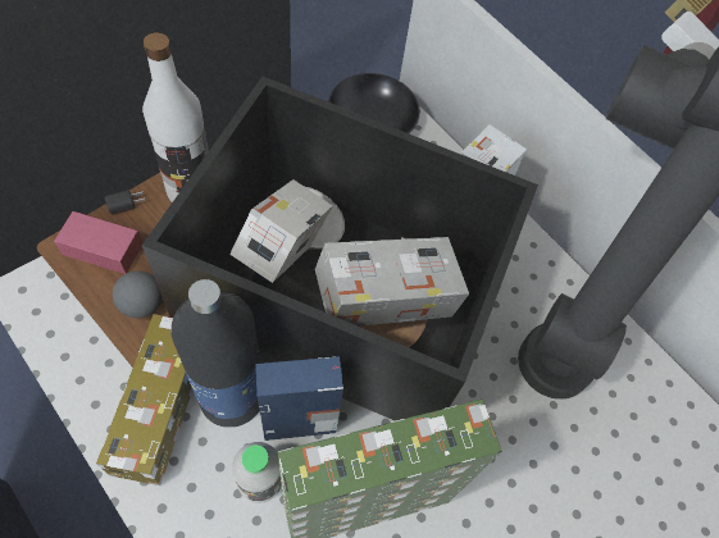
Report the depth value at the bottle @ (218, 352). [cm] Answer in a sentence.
The bottle @ (218, 352) sits 70.5 centimeters from the camera.
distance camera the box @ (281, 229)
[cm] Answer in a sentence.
The distance from the camera to the box @ (281, 229) is 83.7 centimeters.
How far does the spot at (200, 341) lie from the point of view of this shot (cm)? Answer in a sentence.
The spot at (200, 341) lies at roughly 69.5 centimeters from the camera.
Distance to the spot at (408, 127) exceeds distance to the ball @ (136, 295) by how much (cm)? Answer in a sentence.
The depth of the spot at (408, 127) minus the depth of the ball @ (136, 295) comes out to 24.3 centimeters.
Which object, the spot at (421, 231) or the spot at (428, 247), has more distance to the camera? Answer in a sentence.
Between the spot at (421, 231) and the spot at (428, 247), the one lying at greater depth is the spot at (421, 231).
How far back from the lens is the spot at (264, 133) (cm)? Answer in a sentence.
From where the picture was taken, the spot at (264, 133) is about 99.2 centimeters away.
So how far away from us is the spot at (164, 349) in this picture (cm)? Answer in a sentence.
Measured from the camera, the spot at (164, 349) is 88.9 centimeters away.
